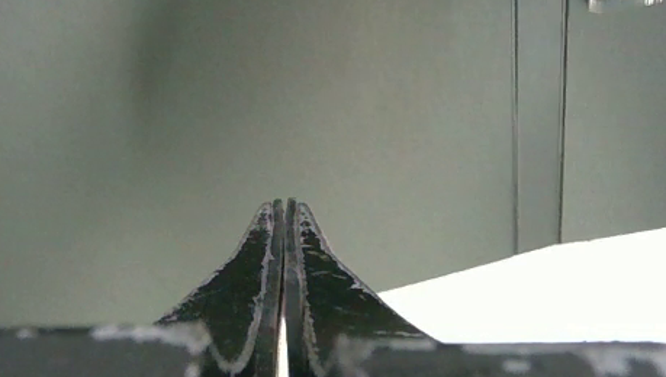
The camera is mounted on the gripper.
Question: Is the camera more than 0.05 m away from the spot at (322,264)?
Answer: yes

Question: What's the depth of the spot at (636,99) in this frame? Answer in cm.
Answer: 31.3 cm

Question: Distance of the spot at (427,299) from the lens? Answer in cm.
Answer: 30.7 cm

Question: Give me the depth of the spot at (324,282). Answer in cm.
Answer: 9.8 cm

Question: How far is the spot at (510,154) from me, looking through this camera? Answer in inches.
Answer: 11.6 in

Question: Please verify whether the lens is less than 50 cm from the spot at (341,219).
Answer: yes

